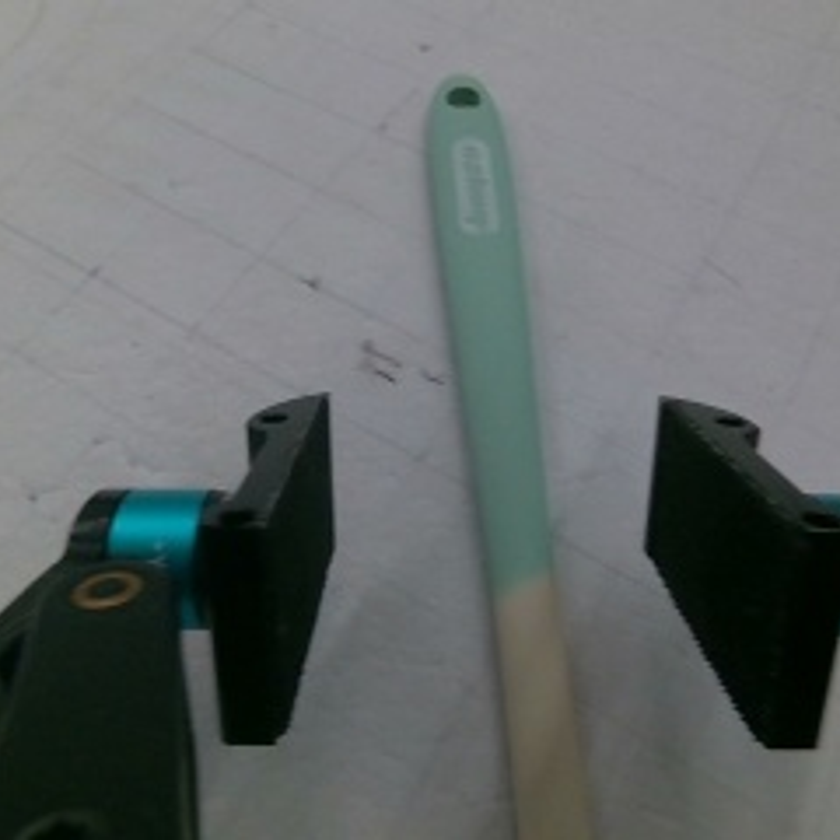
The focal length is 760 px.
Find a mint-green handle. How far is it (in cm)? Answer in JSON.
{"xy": [474, 208], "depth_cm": 14.2}
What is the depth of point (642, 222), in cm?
14.9
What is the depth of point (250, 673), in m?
0.073
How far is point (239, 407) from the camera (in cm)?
12.8
